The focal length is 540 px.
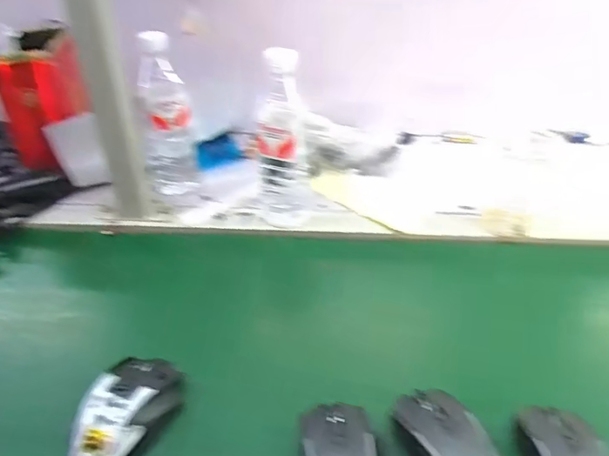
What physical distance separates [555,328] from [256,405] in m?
0.473

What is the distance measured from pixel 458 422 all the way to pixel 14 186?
711mm

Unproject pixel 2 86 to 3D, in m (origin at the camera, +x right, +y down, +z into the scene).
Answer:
(-0.406, -0.190, 0.707)

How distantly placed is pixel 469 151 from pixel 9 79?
685mm

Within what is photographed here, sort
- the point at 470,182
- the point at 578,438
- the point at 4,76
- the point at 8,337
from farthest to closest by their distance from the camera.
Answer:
the point at 470,182
the point at 4,76
the point at 8,337
the point at 578,438

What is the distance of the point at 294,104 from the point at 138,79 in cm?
21.9

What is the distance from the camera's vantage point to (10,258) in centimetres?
69.7

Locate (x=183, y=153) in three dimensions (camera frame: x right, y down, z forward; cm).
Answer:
(-17.5, -10.8, 76.7)

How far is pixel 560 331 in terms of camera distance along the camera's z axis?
2.715 feet

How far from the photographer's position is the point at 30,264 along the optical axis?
71.1 centimetres

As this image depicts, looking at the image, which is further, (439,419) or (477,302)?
(477,302)

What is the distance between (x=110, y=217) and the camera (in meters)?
0.709

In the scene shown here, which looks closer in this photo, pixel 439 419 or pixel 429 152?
pixel 439 419

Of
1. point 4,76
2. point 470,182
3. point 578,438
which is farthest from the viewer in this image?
point 470,182

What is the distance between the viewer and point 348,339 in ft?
2.546

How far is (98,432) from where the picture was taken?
446 millimetres

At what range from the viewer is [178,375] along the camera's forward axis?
0.516 metres

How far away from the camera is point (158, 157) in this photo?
73.9 cm

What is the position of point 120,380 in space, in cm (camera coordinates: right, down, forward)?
(-16.6, 13.8, 48.0)

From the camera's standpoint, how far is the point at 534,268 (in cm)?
83.8

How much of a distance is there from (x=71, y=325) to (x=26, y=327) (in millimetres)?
63

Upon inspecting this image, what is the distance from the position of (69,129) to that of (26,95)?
7.3 centimetres

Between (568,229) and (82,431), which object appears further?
(568,229)
